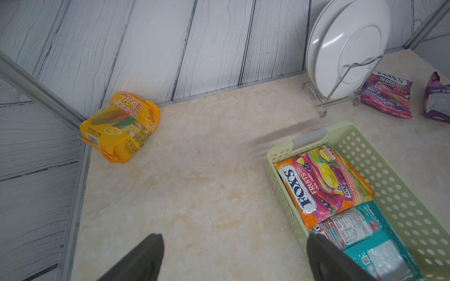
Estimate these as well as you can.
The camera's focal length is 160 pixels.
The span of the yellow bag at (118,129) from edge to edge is 136 millimetres.
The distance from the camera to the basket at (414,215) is 264 millimetres.
